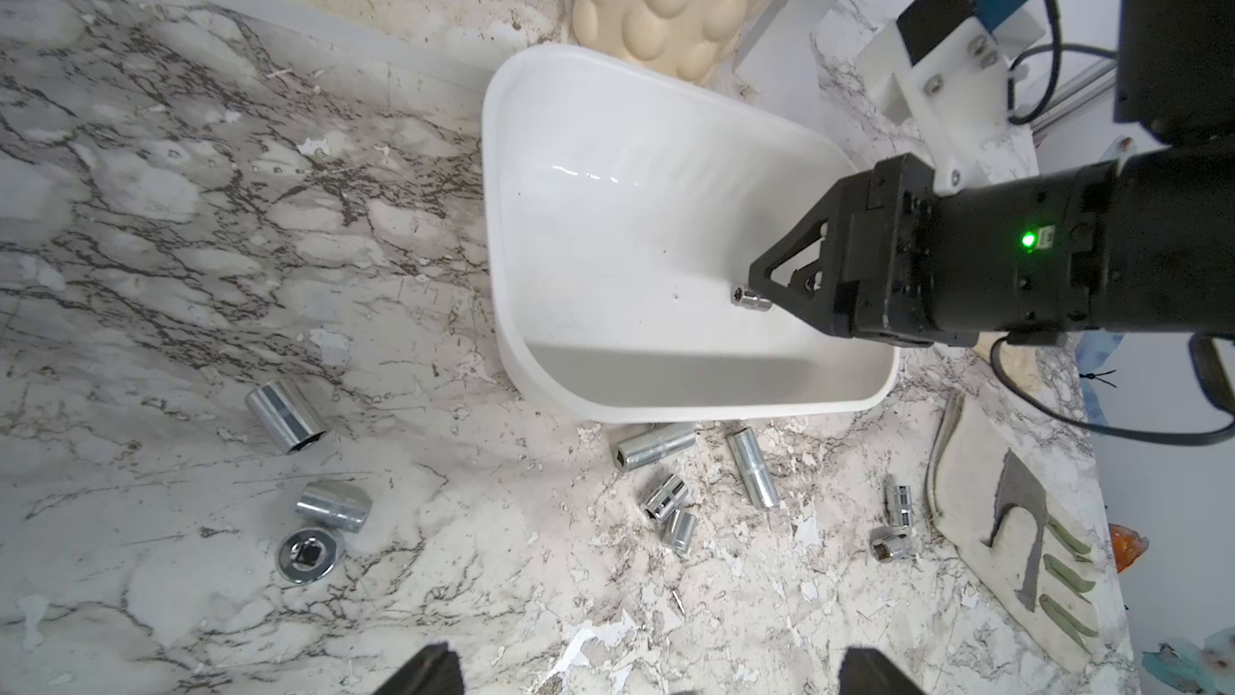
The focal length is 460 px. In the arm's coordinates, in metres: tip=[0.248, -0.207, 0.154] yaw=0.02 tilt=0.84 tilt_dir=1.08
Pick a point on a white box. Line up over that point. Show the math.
White box: pixel (527, 228)
Spot straight below the gripper: (504, 590)
Gap right in the picture ≈ -0.001 m
Gap up in the picture ≈ 0.178 m
Picture right, in the arm's axes = (cos(yaw), sin(yaw)) = (cos(0.02), sin(0.02)) = (1.000, 0.020)
Picture up, in the arm's axes = (-sin(yaw), cos(yaw)) = (-0.020, 1.000)
Move = gap right · picture right + gap up · picture up = -0.001 · (1.000, 0.020) + 0.178 · (-0.020, 1.000) = (-0.005, 0.178) m
New position = tip + move = (0.248, -0.207) + (-0.005, 0.178) = (0.243, -0.029) m
Length of the move = √((-0.005)² + 0.178²) = 0.178 m
Lined up before the move (within 0.02 m)? 0.178 ≥ 0.02, so no
